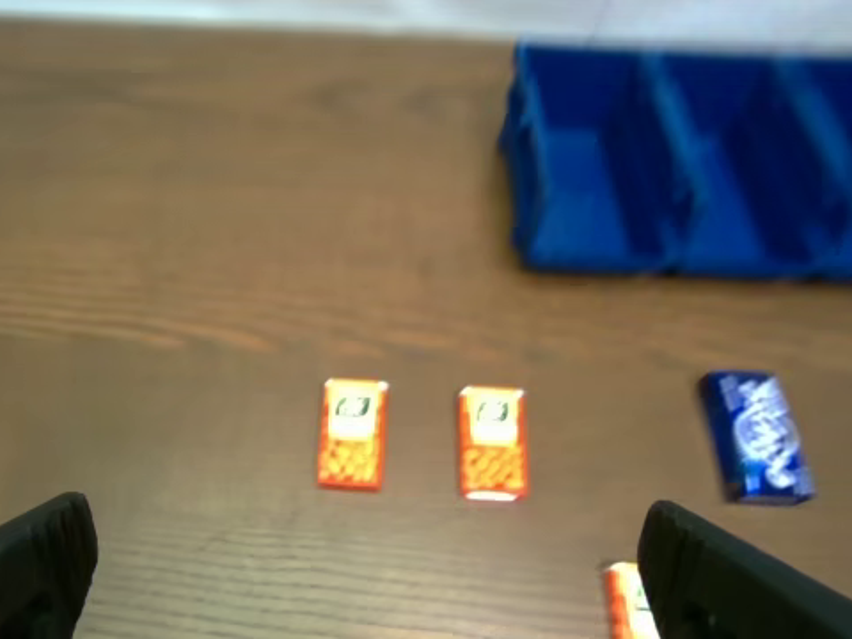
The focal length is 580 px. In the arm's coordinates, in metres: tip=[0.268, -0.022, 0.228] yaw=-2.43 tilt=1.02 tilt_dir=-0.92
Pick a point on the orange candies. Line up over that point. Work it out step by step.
Orange candies: pixel (354, 435)
Where the gripper would land: (336, 624)
Gap right in the image ≈ 0.005 m
Gap up in the image ≈ 0.099 m
Image right, in the arm's axes = (cos(yaw), sin(yaw)) = (cos(-2.43), sin(-2.43)) = (-0.757, -0.653)
Image up, in the arm's axes = (-sin(yaw), cos(yaw)) = (0.653, -0.757)
Move = gap right × image right + gap up × image up = 0.005 × (-0.757, -0.653) + 0.099 × (0.653, -0.757) = (0.061, -0.078) m
Target = tip + move = (0.268, -0.022) + (0.061, -0.078) = (0.329, -0.100) m
Distance to move = √(0.061² + (-0.078)²) = 0.099 m
Already lined up (within 0.02 m)? 0.099 ≥ 0.02, so no
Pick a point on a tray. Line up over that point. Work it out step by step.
Tray: pixel (687, 240)
Where the gripper would land: (336, 624)
Gap right in the image ≈ 0.213 m
Gap up in the image ≈ 0.227 m
Image right, in the arm's axes = (cos(yaw), sin(yaw)) = (cos(-2.43), sin(-2.43)) = (-0.757, -0.653)
Image up, in the arm's axes = (-sin(yaw), cos(yaw)) = (0.653, -0.757)
Move = gap right × image right + gap up × image up = 0.213 × (-0.757, -0.653) + 0.227 × (0.653, -0.757) = (-0.013, -0.311) m
Target = tip + move = (0.268, -0.022) + (-0.013, -0.311) = (0.255, -0.333) m
Distance to move = √((-0.013)² + (-0.311)²) = 0.311 m
Already lined up (within 0.02 m)? 0.311 ≥ 0.02, so no
